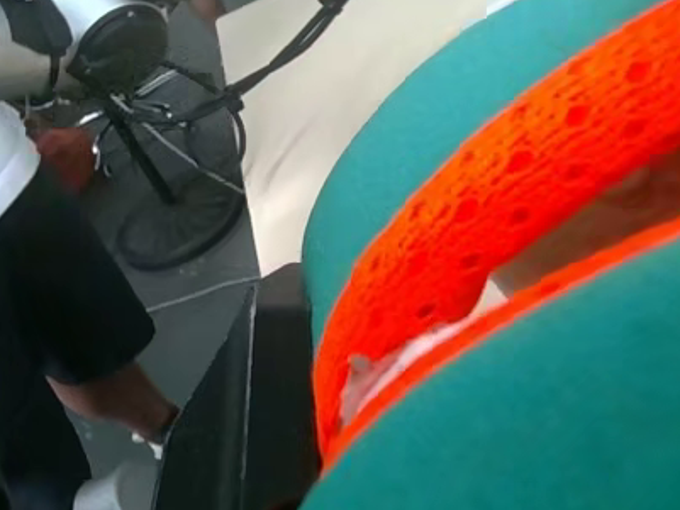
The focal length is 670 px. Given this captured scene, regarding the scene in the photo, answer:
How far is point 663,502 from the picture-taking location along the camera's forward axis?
0.171 feet

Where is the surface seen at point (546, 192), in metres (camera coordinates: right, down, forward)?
(0.019, -0.006, 0.065)

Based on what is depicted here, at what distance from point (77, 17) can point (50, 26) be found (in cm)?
1.5

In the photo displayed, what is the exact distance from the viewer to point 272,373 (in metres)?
0.067

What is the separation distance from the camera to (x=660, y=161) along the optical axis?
6.6 cm

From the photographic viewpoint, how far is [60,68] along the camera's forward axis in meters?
0.353

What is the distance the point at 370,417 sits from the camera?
2.41 inches

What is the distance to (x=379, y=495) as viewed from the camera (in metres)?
0.056

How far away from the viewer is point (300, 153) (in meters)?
0.465

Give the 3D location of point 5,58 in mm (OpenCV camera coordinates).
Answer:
(-172, -101, 328)

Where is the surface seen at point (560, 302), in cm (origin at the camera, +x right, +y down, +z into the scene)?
(1.8, 0.4, 5.6)

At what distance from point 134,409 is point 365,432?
2.983ft

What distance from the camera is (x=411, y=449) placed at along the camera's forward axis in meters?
0.056

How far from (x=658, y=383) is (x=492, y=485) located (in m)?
0.015

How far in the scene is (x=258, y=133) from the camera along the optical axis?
1.688ft

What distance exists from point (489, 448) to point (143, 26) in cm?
36.2
